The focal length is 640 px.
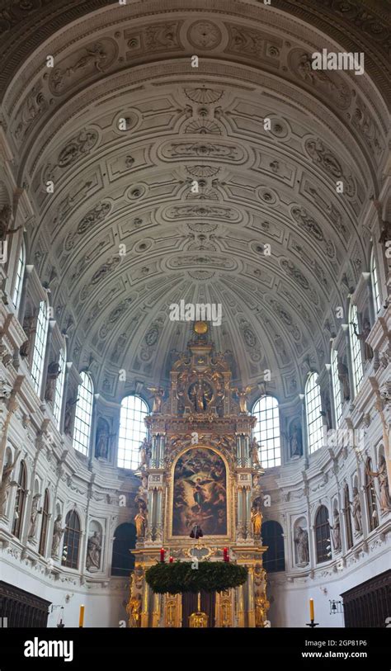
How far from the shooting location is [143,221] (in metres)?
29.0

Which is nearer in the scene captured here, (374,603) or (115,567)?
(374,603)

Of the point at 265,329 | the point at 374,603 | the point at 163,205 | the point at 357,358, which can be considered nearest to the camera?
the point at 374,603

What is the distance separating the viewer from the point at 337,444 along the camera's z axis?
1016 inches

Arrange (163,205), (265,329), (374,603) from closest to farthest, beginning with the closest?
(374,603) → (163,205) → (265,329)

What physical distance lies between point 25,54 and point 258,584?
22646mm

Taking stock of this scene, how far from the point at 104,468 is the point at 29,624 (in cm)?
1093

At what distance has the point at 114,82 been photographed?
21828mm

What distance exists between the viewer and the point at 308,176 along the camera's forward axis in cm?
2459

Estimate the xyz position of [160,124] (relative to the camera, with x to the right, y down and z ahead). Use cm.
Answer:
(-134, -805, 2442)

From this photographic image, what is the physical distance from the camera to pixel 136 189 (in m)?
27.1

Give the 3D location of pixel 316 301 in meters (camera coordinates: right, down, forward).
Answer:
(5.54, -1.55, 29.39)

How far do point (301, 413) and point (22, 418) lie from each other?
1549 cm

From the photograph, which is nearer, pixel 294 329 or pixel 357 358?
pixel 357 358

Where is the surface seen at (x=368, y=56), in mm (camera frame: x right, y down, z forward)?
(5191, -8376, 19250)

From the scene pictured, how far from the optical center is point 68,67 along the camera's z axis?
20.6 metres

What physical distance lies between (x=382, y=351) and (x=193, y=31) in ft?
39.7

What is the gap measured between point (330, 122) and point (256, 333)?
49.4ft

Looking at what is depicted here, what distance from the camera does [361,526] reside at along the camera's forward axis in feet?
73.0

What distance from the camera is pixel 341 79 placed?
20438 millimetres

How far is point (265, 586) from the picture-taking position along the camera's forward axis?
92.3 feet

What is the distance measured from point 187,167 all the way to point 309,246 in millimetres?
6134

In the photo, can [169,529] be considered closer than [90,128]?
No
